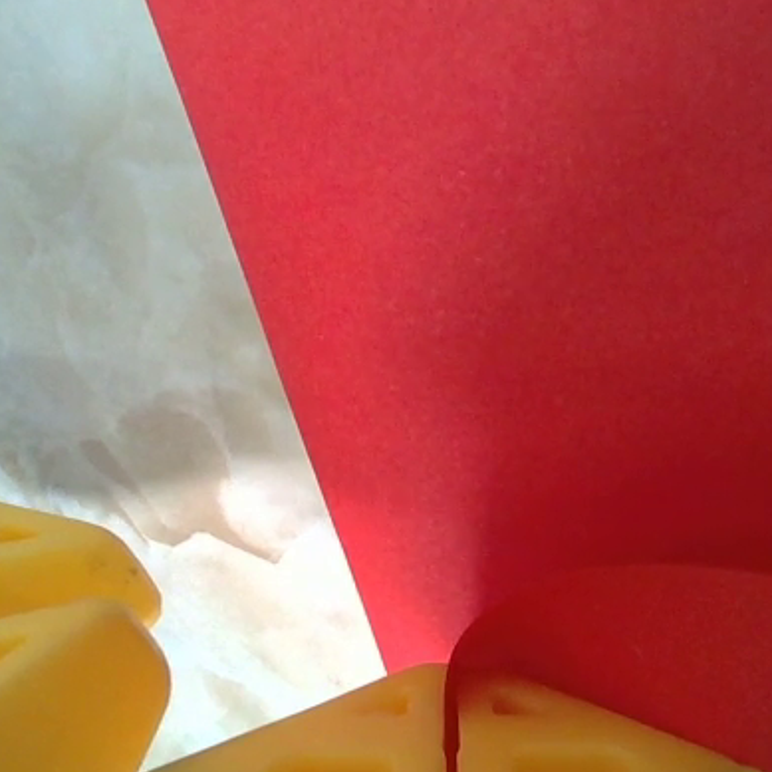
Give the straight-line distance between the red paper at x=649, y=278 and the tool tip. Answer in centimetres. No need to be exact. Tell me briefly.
About 6cm from the red paper at x=649, y=278.
